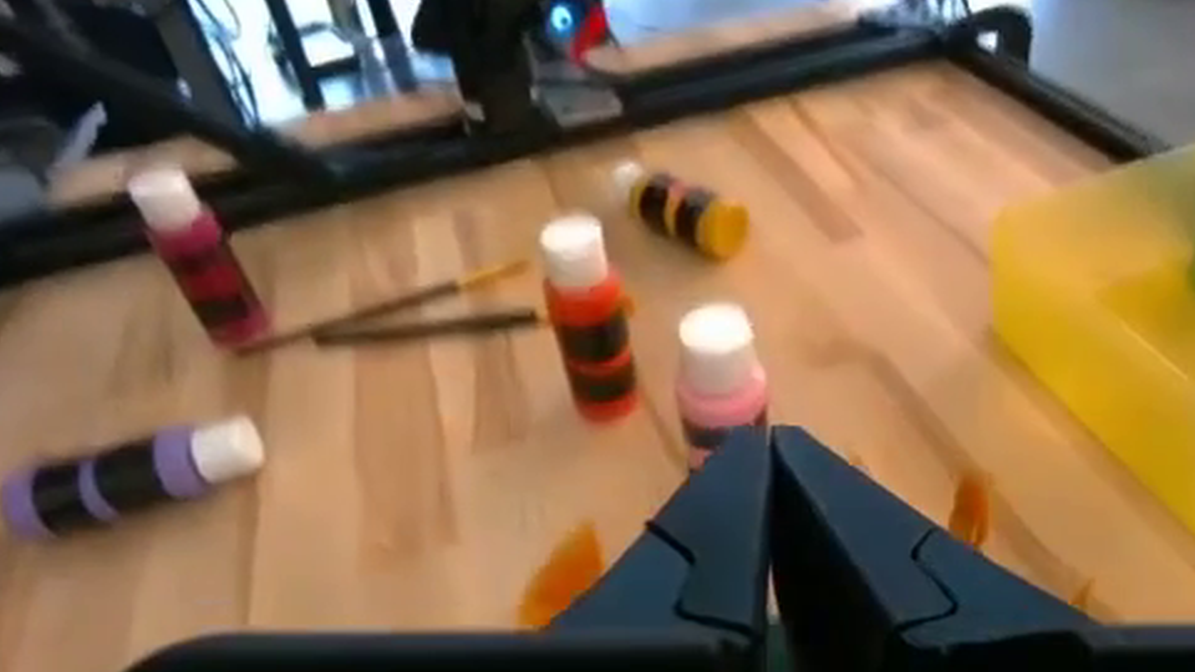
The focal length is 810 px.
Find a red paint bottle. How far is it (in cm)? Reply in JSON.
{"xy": [187, 235], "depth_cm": 42.4}
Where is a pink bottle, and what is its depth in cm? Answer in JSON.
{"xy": [723, 389], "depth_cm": 28.9}
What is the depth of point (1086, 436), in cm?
35.9
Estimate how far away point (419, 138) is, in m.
0.623
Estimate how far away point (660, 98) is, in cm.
63.0
